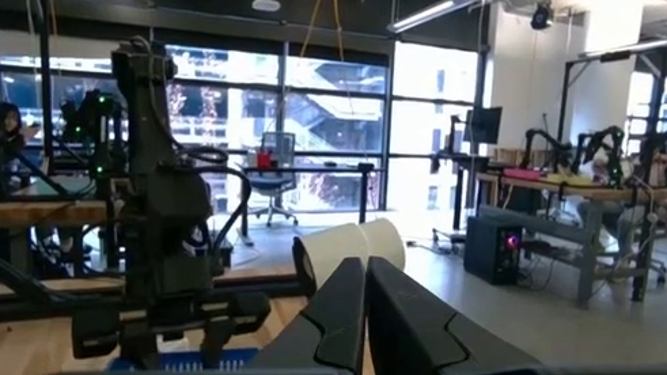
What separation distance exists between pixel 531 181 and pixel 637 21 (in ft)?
7.17

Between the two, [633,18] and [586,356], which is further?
[633,18]

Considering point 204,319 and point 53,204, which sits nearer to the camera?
point 204,319

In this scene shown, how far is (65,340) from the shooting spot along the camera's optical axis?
594mm

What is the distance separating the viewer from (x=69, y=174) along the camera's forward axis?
2116mm

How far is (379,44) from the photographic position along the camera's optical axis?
4.83m

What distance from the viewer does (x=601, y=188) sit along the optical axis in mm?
3033

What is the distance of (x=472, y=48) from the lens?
5056mm

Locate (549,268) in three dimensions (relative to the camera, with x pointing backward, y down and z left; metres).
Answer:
(-3.467, 0.637, -1.697)

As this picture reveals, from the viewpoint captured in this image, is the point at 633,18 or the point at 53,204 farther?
the point at 633,18

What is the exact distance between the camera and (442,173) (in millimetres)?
4925

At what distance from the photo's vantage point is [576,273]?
336.9 cm

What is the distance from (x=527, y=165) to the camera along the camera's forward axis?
376.7 centimetres

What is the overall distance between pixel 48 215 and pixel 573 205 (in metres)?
3.57

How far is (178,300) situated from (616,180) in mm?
3453

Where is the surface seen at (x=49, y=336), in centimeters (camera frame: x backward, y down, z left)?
(-60.5, 20.8, 39.7)

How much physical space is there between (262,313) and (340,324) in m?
0.42

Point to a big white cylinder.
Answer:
(328, 247)
